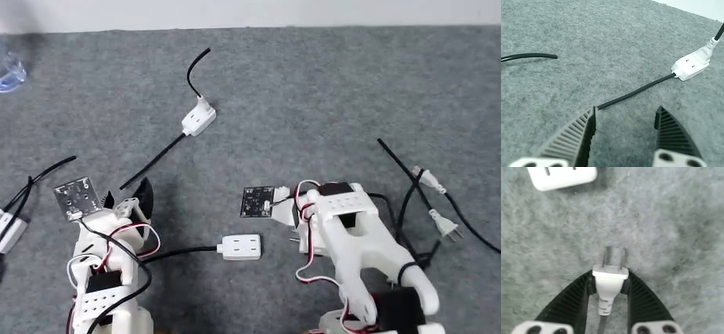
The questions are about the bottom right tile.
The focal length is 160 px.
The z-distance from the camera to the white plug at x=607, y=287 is 11 cm.
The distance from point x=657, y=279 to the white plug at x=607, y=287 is 4 cm.
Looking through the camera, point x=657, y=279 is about 12 cm away.
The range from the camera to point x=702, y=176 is 9 cm.
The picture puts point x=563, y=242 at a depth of 11 cm.
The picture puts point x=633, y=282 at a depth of 11 cm.
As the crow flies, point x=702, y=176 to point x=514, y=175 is 11 cm.
